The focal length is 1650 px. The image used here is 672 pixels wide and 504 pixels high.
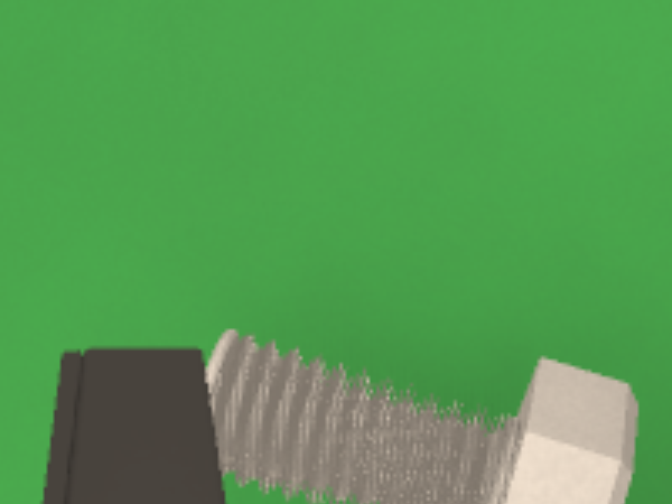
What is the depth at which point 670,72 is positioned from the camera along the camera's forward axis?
186 mm

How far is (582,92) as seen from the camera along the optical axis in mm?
187

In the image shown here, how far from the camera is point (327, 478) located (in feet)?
0.565

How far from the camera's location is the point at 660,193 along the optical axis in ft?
0.610

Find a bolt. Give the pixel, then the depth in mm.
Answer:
(448, 472), 167 mm

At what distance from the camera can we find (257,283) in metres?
0.189
